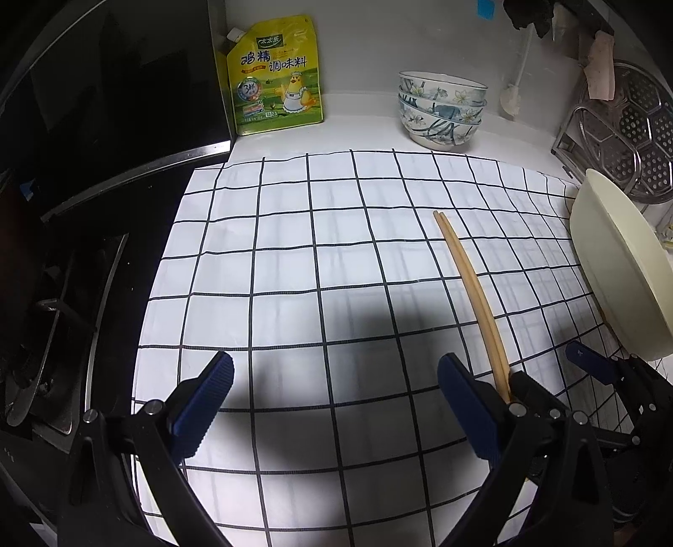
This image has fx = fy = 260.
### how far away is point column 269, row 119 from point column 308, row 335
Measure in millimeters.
Just about 302 mm.

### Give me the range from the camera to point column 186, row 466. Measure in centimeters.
11 cm from the camera.

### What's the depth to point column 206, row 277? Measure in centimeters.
That's 17 cm.

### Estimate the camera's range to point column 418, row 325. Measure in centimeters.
Depth: 16 cm.

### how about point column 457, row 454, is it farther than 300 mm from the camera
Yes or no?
No

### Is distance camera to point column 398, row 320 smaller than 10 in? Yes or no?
Yes

